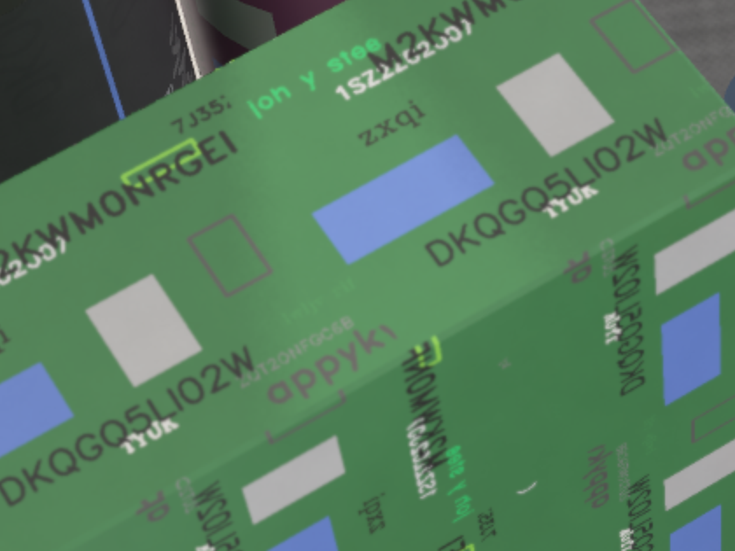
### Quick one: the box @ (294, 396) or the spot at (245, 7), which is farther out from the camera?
the spot at (245, 7)

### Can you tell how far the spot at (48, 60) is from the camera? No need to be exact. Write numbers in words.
fifty centimetres

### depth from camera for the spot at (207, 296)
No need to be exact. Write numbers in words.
thirty-nine centimetres

